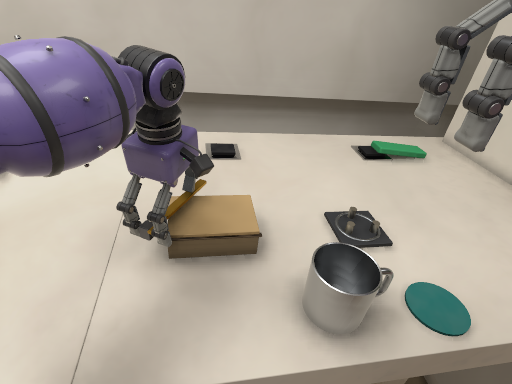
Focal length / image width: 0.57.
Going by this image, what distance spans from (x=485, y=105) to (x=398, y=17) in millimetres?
1379

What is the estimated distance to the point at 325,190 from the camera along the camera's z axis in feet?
2.556

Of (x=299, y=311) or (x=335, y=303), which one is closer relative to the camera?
(x=335, y=303)

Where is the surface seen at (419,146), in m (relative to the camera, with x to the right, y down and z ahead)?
(0.594, -0.165, 1.093)

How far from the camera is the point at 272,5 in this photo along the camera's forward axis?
120.0 cm

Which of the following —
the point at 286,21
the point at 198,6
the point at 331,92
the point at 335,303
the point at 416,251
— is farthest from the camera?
the point at 331,92

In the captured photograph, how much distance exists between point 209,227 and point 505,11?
0.452 m

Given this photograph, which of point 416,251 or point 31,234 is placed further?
point 416,251

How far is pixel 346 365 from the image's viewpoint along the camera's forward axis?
16.15 inches

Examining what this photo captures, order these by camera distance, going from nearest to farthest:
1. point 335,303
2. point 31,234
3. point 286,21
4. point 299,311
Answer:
1. point 335,303
2. point 299,311
3. point 31,234
4. point 286,21

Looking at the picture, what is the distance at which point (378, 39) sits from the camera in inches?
52.94

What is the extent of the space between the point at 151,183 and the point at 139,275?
0.934 ft

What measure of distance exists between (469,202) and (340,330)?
0.598 m

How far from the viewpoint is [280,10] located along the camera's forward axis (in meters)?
1.215

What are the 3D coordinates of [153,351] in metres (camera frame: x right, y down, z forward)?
(-0.136, 0.212, 0.400)

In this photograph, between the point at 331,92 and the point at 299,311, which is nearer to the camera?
the point at 299,311

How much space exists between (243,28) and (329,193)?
0.847 metres

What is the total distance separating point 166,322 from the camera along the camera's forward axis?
43.6 cm

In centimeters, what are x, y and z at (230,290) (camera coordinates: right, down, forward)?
(-4.2, 16.1, 49.3)

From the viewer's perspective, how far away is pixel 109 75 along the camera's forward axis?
0.292m

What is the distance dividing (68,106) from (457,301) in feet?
2.043

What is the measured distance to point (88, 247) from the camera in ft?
1.772

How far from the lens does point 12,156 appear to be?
0.255 metres
